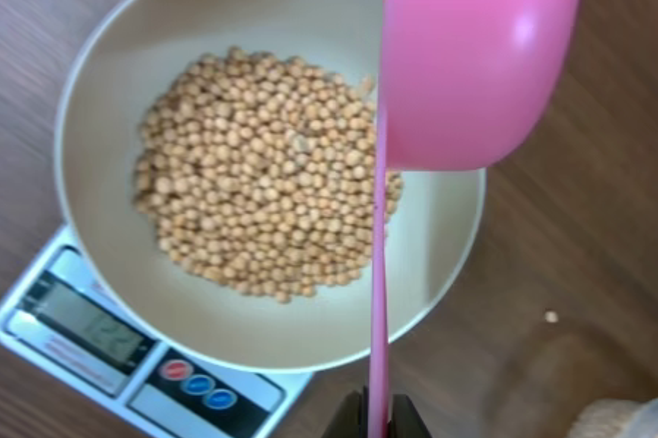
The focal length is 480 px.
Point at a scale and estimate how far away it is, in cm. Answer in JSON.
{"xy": [208, 406], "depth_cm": 26.0}
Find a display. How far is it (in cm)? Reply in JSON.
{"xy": [65, 306], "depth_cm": 24.3}
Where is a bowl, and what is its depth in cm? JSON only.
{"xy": [182, 18], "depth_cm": 19.9}
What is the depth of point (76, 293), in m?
0.24
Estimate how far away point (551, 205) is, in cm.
33.3
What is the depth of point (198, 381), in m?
0.26
